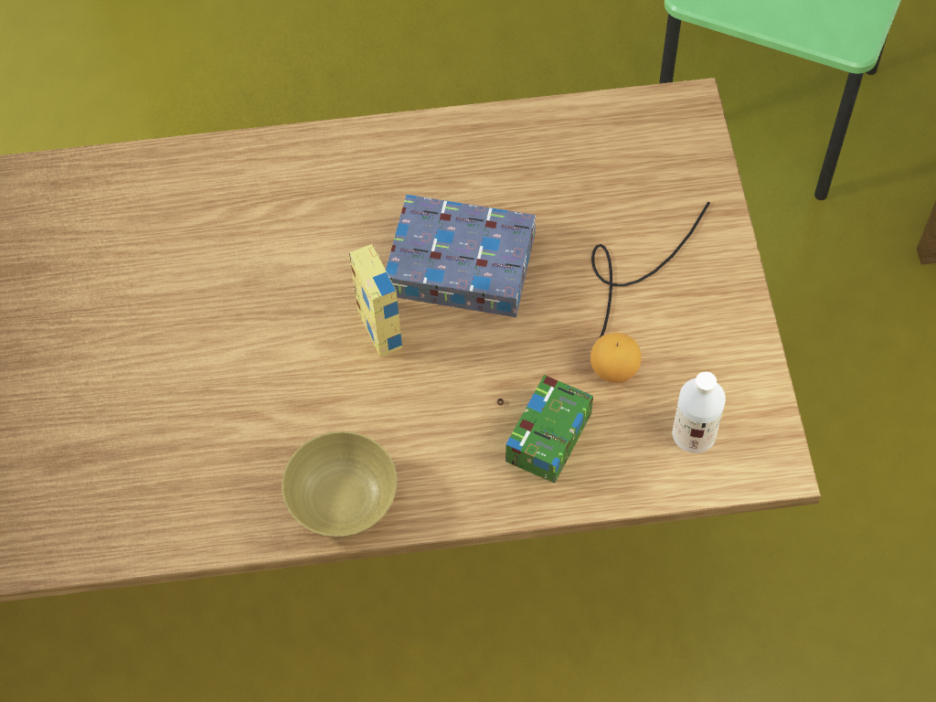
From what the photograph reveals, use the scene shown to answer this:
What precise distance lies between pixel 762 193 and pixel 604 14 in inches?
24.18

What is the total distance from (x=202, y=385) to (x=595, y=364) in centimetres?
61.8

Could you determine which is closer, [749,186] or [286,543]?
[286,543]

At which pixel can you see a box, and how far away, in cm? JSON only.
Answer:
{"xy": [376, 300], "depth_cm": 245.0}

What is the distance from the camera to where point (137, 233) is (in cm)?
272.2

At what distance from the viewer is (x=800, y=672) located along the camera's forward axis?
3.059m

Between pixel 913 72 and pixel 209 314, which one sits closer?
pixel 209 314

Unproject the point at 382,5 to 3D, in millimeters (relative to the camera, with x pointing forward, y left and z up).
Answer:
(3890, 203, 823)

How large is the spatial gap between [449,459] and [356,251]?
1.138 feet

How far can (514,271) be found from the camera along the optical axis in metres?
2.603

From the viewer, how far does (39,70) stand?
381.0 cm

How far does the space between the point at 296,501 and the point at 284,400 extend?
0.188 metres

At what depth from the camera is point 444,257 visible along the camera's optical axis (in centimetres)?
261.8

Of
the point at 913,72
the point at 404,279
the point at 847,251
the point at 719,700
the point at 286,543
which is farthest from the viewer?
the point at 913,72

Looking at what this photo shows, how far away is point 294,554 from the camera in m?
2.431

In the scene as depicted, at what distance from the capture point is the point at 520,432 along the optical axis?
245.7cm

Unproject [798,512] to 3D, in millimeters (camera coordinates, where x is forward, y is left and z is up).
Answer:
(3220, -651, -318)

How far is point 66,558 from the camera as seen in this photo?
243.4 cm
